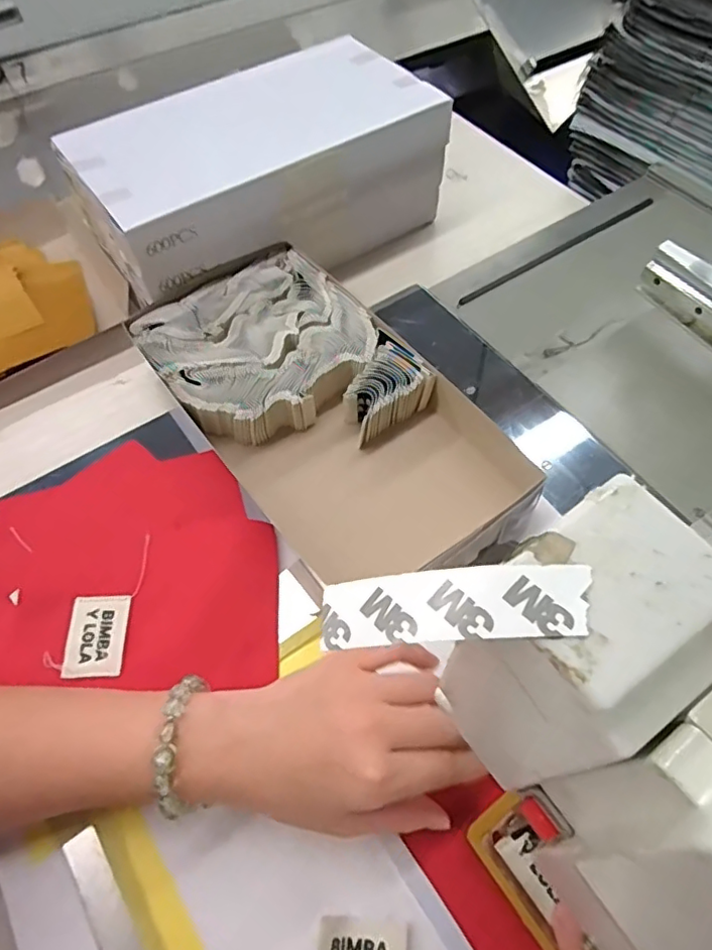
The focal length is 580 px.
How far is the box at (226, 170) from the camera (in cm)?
54.1
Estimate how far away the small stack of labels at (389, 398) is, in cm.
44.0
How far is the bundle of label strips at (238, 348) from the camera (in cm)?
46.6
